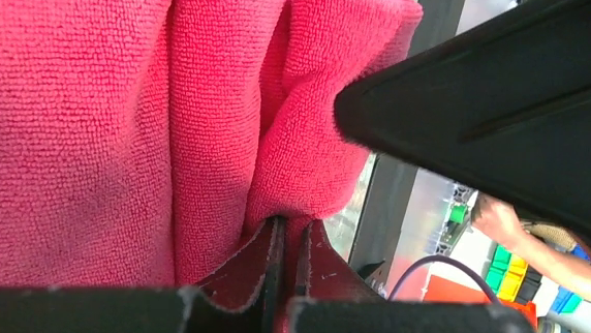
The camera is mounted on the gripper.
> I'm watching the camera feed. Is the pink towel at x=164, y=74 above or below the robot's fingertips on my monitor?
above
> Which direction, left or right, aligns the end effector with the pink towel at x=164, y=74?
left
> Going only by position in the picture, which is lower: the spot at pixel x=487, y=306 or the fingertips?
the spot at pixel x=487, y=306
